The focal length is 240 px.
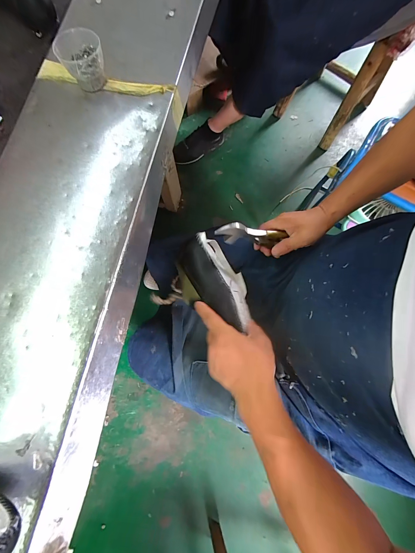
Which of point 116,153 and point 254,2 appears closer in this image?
point 116,153

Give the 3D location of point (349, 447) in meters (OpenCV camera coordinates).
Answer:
(0.201, 0.242, 0.338)

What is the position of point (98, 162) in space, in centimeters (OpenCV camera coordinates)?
(-16.0, -16.8, 35.1)

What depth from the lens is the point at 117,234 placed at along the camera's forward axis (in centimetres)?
33.2

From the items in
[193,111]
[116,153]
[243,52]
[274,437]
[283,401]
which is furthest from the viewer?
[193,111]

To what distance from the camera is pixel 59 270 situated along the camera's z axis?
12.84 inches

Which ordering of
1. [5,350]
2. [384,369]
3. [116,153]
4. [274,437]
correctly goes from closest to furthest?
[384,369] < [274,437] < [5,350] < [116,153]

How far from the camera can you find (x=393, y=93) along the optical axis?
1346 mm

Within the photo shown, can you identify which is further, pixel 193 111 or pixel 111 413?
pixel 193 111

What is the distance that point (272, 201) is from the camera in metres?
1.098

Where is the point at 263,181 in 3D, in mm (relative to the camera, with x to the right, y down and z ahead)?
(259, -437, 1103)

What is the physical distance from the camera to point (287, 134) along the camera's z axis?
3.770 feet

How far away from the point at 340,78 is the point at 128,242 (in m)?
1.487

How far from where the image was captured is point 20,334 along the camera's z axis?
0.307 metres

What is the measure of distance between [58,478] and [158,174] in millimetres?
424

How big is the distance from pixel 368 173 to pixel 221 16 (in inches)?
30.42

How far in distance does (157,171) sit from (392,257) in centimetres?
33.4

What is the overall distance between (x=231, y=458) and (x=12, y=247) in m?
0.973

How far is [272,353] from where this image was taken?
32.0cm

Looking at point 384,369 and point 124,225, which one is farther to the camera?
point 124,225

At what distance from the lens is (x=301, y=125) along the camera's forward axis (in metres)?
1.165

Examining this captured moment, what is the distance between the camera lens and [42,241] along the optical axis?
332 mm

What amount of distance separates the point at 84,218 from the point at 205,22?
0.588m
